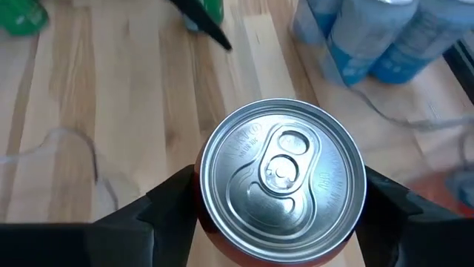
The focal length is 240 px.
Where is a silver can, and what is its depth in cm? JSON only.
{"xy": [282, 171], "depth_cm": 8.0}
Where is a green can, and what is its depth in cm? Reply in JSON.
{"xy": [24, 14], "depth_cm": 33.2}
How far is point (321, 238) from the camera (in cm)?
7.5
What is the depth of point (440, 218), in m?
0.061
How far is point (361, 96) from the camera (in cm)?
32.1
